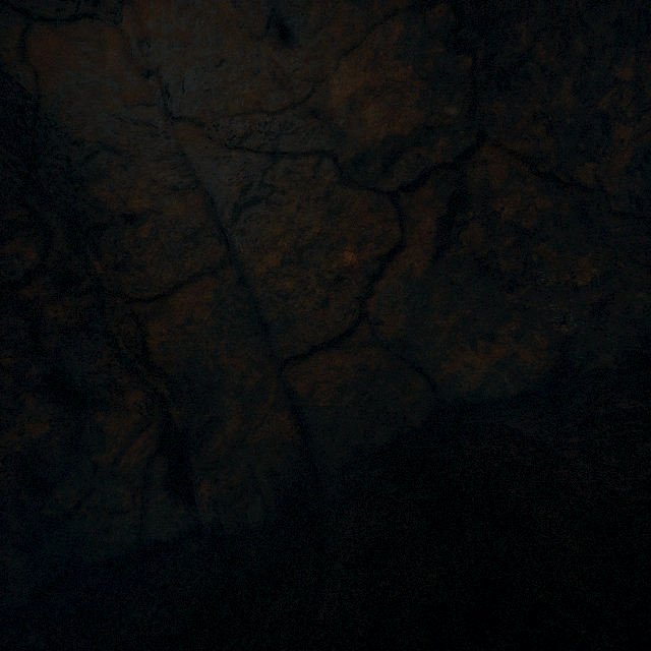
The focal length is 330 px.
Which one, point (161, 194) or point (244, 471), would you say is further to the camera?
point (161, 194)

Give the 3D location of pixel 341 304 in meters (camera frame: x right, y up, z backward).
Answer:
(0.17, 0.22, -3.48)

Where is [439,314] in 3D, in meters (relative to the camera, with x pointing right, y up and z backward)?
(1.26, 0.12, -3.59)

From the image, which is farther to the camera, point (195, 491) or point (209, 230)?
point (209, 230)

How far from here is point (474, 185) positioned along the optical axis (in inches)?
139

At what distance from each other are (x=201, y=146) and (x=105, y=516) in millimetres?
3995

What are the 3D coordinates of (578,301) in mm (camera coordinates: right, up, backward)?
(2477, 234, -3189)

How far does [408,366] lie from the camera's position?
10.9 feet

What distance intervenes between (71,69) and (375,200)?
2.98 m

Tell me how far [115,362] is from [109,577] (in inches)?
81.8

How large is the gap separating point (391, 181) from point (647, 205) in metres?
3.02

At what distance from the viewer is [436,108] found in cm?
355

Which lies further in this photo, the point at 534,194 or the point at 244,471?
the point at 534,194

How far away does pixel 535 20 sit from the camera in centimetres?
333

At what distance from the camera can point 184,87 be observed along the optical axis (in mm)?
3137

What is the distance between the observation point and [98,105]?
3.06 meters

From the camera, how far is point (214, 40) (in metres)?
2.95

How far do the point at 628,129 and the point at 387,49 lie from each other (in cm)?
298

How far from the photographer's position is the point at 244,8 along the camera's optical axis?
2.88 meters

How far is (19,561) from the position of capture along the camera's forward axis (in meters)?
3.11

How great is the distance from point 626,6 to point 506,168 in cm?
201
